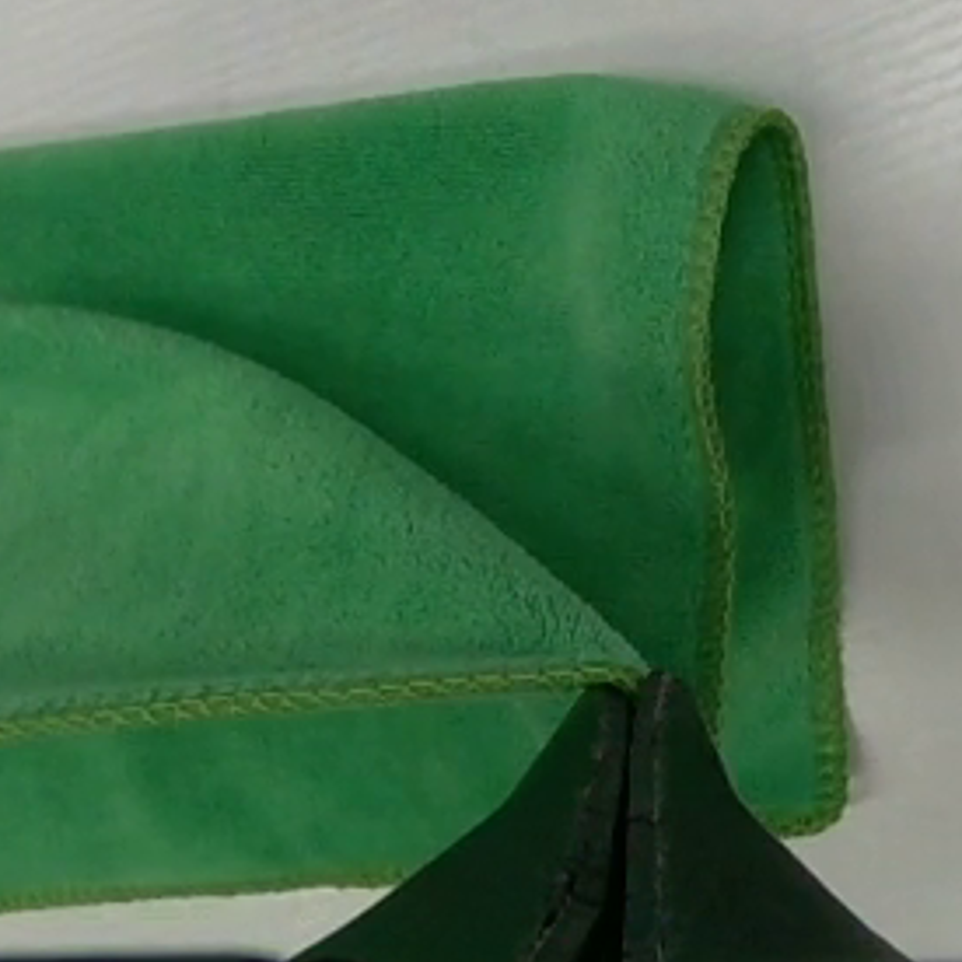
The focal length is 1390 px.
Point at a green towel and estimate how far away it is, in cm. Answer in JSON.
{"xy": [134, 515], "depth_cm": 21.6}
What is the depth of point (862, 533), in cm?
23.6
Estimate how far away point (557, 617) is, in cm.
17.3
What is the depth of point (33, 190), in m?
0.239
